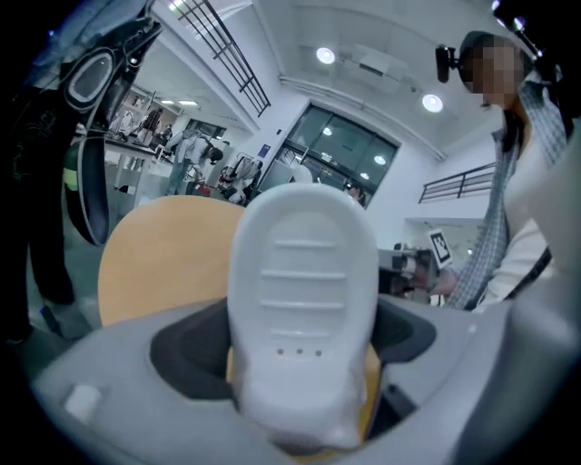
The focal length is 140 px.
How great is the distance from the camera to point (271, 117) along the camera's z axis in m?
3.149

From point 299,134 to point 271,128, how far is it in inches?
30.17

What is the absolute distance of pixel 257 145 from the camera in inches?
130.97

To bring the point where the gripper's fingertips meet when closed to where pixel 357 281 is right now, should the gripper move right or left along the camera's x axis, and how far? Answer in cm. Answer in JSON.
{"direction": "right", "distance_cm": 6.7}

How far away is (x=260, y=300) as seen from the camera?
0.148 metres

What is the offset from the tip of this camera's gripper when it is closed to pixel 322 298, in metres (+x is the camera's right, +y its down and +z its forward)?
(0.026, 0.024, 0.039)

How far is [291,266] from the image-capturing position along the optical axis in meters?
0.149

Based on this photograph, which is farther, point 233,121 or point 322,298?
point 233,121

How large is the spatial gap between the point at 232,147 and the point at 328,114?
285.1 cm

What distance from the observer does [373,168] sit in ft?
9.823

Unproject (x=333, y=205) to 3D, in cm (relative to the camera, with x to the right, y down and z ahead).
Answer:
(4.5, -3.0, 15.0)

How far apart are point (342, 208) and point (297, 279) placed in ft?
0.312

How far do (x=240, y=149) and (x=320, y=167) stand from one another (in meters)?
2.330

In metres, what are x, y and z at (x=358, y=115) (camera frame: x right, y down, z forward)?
(1.612, -2.902, 2.623)

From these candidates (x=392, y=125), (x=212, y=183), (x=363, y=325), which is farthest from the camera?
(x=212, y=183)

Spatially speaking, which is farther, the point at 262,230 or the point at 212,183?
the point at 212,183

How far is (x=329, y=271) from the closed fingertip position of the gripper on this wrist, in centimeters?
5.2

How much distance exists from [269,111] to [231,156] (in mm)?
1717

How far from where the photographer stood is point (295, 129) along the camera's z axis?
128.86 inches

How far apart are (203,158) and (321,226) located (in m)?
2.332

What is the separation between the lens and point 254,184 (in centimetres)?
341.7

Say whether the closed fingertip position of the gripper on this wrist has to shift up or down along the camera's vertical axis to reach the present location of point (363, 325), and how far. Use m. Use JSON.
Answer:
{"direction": "down", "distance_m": 0.068}

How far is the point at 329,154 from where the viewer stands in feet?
10.493

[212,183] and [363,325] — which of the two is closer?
[363,325]

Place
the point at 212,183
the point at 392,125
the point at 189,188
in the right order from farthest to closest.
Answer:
1. the point at 212,183
2. the point at 392,125
3. the point at 189,188

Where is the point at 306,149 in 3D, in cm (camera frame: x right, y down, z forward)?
(34.0, -217.7, 328.6)

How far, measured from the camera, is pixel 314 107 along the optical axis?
3084mm
